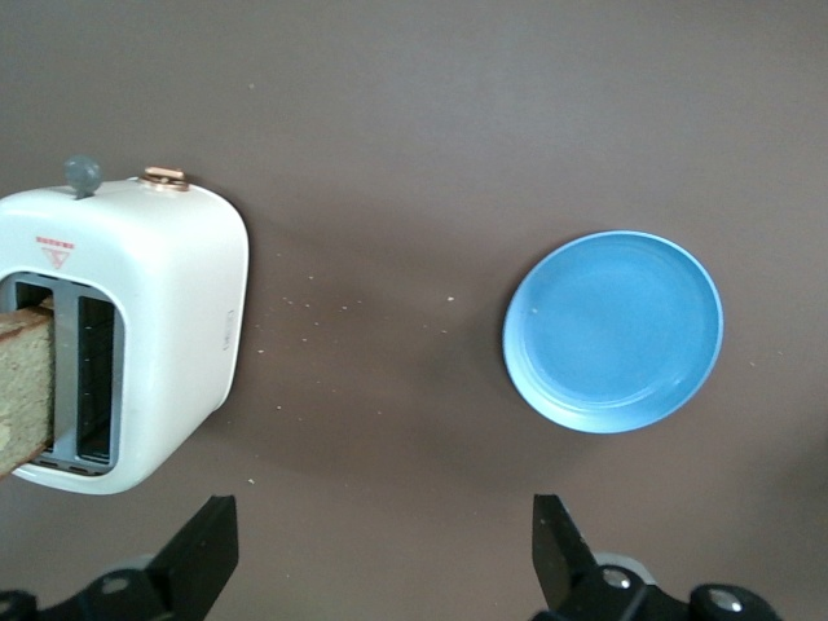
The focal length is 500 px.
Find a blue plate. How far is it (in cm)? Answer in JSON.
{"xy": [611, 331], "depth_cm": 48.0}
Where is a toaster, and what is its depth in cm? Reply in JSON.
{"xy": [168, 324], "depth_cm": 34.5}
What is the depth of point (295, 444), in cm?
54.1
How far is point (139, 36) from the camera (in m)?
0.426
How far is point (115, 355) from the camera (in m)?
0.341
